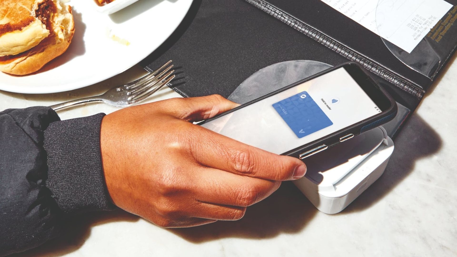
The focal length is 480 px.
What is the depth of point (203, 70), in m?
0.417
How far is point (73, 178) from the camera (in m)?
0.336
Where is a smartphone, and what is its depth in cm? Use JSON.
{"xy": [310, 113], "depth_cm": 33.4}
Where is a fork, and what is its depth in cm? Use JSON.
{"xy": [129, 90], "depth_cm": 40.4}
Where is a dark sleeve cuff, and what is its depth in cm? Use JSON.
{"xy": [76, 164], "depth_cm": 33.5}
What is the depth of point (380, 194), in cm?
36.1
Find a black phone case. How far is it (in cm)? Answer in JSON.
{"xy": [338, 133], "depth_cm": 31.9}
